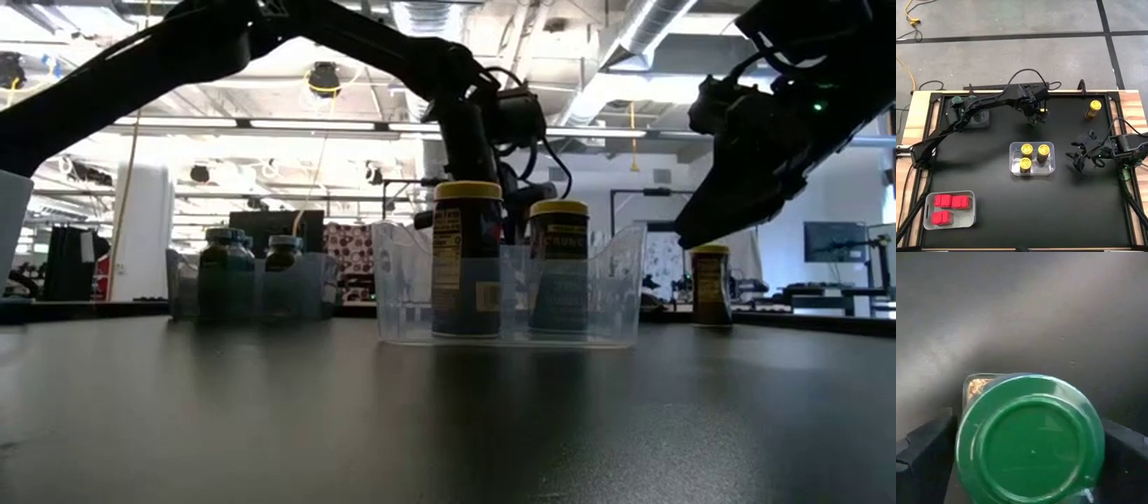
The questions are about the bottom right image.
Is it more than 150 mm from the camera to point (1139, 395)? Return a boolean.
true
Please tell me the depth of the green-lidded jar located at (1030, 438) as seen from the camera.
In camera coordinates, the green-lidded jar located at (1030, 438) has a depth of 66 mm.
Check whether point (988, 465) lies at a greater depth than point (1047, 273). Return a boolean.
false
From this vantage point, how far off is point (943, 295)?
The camera is separated from point (943, 295) by 162 mm.
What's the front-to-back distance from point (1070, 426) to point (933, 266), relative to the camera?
Along the depth axis, point (933, 266) lies beyond point (1070, 426) by 93 mm.
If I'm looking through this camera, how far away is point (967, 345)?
In this image, the depth of point (967, 345) is roughly 168 mm.
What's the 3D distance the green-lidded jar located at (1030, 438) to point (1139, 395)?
Between the green-lidded jar located at (1030, 438) and point (1139, 395), the distance is 165 mm.
